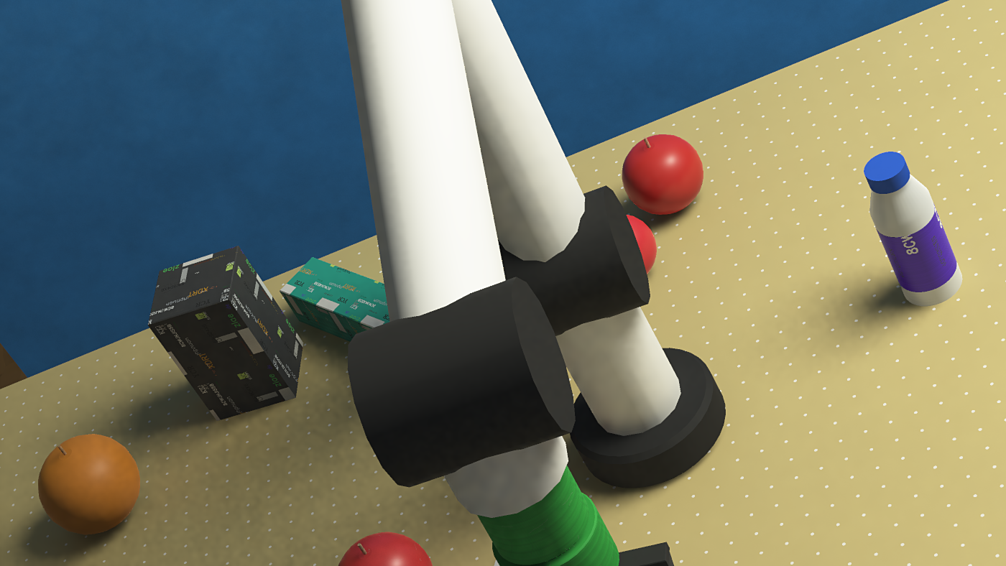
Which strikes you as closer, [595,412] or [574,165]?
[595,412]

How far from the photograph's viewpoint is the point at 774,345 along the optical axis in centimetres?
171.0

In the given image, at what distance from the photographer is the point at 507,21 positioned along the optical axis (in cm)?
216.0

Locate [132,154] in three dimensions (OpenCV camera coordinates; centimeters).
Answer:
(-35.9, -12.4, 221.4)

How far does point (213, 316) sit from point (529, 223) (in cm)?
40.3

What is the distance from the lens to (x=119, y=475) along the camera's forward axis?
1.842m

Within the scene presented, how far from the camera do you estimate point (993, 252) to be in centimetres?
168.6

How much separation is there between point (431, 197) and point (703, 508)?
1.527ft

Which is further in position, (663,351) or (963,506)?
(663,351)

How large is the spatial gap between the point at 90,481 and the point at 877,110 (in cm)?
70.4

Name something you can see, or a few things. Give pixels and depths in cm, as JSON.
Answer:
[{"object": "box", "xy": [226, 333], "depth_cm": 185.5}]

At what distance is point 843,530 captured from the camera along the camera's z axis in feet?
5.094

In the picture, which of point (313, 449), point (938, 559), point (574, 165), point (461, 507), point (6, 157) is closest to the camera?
point (938, 559)

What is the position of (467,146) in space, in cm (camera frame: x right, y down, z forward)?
(-2.0, -7.7, 128.0)

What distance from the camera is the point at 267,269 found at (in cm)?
231.8

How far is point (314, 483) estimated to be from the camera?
1814 millimetres

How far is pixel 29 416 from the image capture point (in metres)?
2.041

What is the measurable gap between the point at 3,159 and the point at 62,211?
0.267 ft
